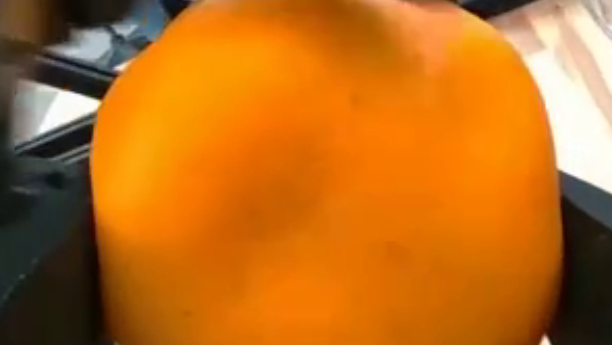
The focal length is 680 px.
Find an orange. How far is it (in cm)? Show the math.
Pixel: (326, 208)
Edge pixels: (94, 209), (559, 209)
Size in pixels = 559 − 94 = 465 px
Real size ≈ 6.1 cm
Depth = focal length × real size / size in pixels = 680 × 6.1 / 465 = 8.9 cm
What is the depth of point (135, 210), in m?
0.089
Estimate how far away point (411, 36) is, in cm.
8.9
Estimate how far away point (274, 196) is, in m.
0.087
